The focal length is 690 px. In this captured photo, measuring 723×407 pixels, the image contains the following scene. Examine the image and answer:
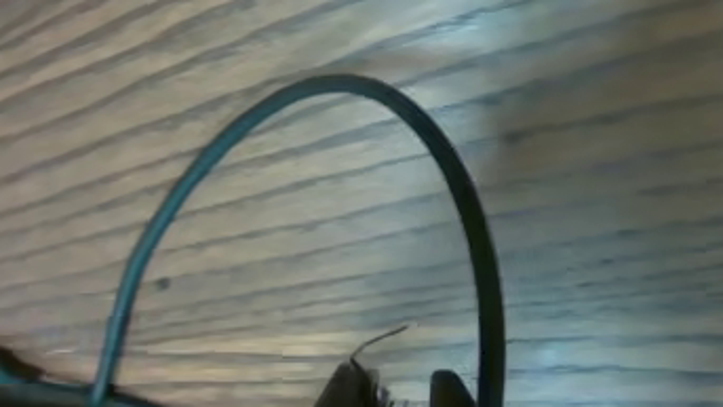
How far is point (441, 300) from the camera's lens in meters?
0.172

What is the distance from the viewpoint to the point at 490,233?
0.528 feet

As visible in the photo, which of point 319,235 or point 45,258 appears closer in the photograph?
point 319,235

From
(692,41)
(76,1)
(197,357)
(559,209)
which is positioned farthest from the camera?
(197,357)

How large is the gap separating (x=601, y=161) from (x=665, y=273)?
0.097 ft

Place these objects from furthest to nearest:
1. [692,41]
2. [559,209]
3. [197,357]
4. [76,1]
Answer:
[197,357], [76,1], [559,209], [692,41]

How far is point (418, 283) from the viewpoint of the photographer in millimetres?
172

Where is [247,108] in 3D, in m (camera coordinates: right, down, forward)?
(-0.028, -0.024, 0.171)

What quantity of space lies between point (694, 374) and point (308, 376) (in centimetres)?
9.9

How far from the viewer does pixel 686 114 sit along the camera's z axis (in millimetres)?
137

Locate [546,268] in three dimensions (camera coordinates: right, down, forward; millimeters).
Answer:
(44, 15, 160)

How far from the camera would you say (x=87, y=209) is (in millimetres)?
198

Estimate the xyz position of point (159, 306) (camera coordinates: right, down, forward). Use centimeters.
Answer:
(-5.7, 2.9, 20.2)

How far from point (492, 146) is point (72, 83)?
0.368 feet

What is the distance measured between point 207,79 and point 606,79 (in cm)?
9.5

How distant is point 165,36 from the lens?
0.171 metres

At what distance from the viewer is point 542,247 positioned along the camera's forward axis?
15.8 cm

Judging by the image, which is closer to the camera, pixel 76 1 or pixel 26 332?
pixel 76 1

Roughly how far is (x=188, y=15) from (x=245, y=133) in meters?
0.032

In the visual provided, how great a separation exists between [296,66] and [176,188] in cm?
5.0

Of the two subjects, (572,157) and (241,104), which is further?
(241,104)

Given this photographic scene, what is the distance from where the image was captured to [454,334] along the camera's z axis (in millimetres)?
174

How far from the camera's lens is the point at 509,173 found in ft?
0.507
